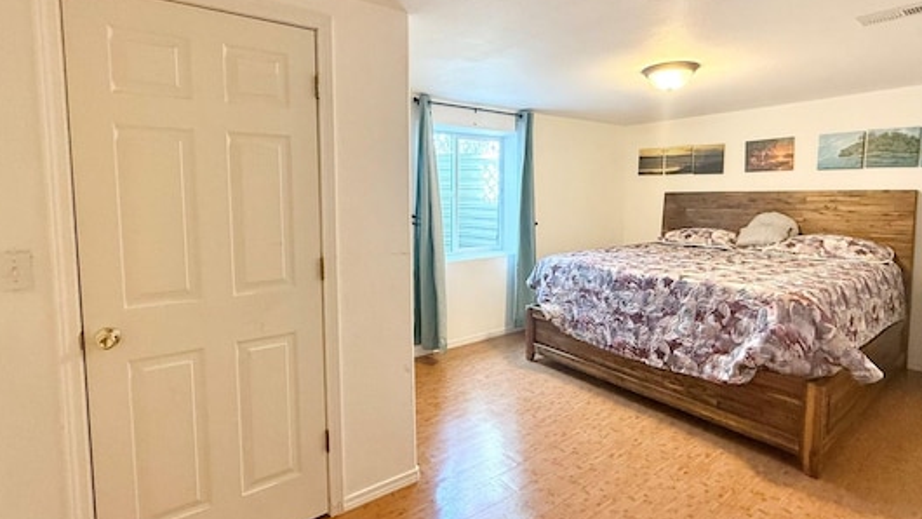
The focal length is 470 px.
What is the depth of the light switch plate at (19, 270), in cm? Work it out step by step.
Edge pixels: (16, 249), (16, 292)
Real span ≈ 12.4 cm
Span in pixels = 292 - 249 = 43 px
Depth = focal length × real span / span in pixels = 470 × 12.4 / 43 = 135.5 cm
